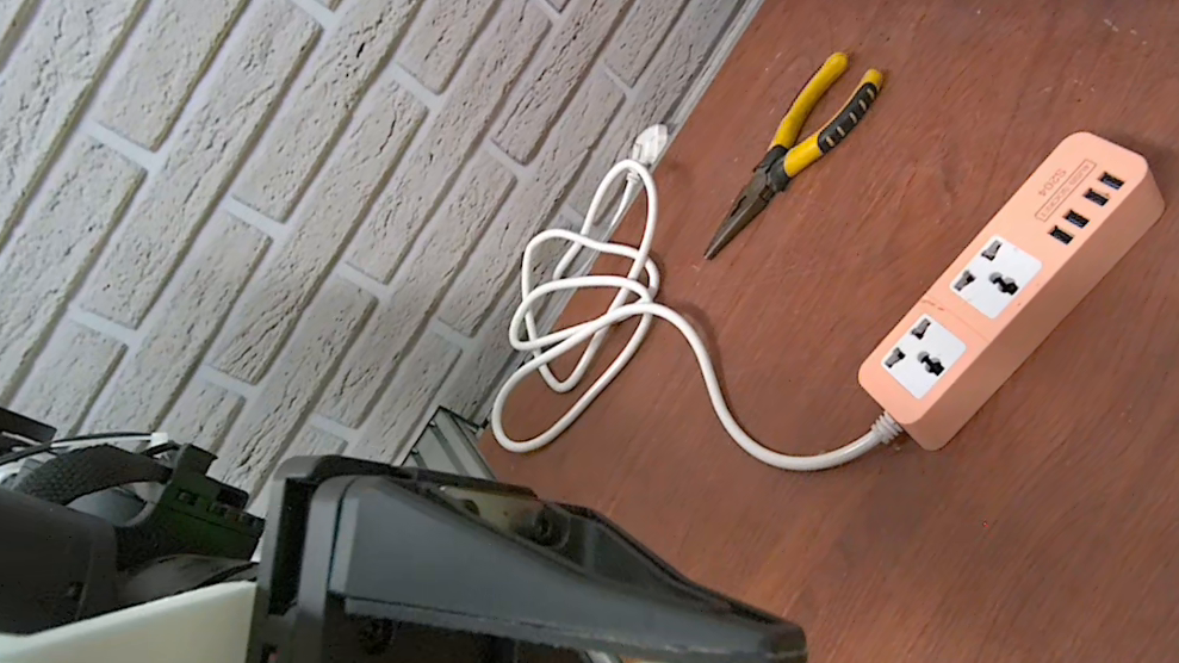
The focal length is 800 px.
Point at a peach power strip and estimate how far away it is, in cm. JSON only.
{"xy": [1074, 218], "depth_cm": 38.8}
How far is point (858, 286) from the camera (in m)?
0.492
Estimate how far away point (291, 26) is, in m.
0.560
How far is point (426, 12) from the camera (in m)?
0.597
